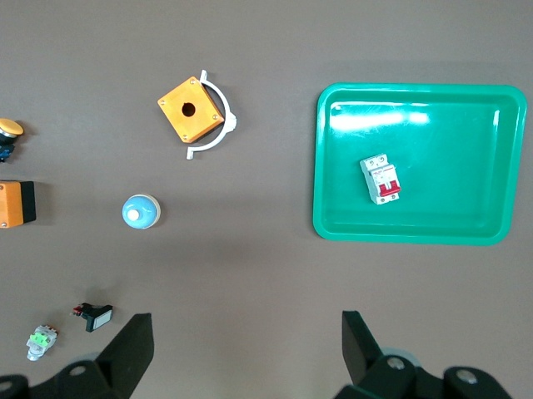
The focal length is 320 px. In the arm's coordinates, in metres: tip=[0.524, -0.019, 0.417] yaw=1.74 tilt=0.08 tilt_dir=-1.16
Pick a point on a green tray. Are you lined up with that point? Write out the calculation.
Green tray: pixel (333, 216)
Going straight down, the gripper lands at: (277, 202)
Offset right in the image: about 0.100 m
Offset up in the image: about -0.024 m
Image right, in the arm's axes = (cos(yaw), sin(yaw)) = (cos(1.74), sin(1.74)) = (-0.168, 0.986)
Image up, in the arm's axes = (-sin(yaw), cos(yaw)) = (-0.986, -0.168)
Move = offset right * image right + offset up * image up = 0.100 * (-0.168, 0.986) + (-0.024) * (-0.986, -0.168) = (0.007, 0.103) m
Goal = tip + move = (0.524, -0.019) + (0.007, 0.103) = (0.531, 0.084) m
Length of the move = sqrt(0.007^2 + 0.103^2) = 0.103 m
Lined up (within 0.02 m)? 0.103 >= 0.02, so no
